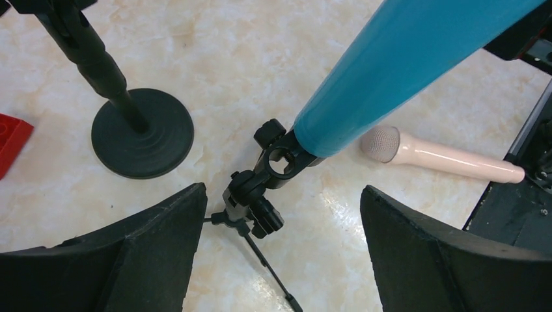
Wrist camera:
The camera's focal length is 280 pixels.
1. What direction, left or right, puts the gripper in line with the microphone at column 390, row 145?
Right.
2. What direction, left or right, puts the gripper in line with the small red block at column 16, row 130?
Left.
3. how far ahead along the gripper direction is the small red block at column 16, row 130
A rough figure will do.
~5 in.
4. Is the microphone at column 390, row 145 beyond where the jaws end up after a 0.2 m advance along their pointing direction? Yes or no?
No.
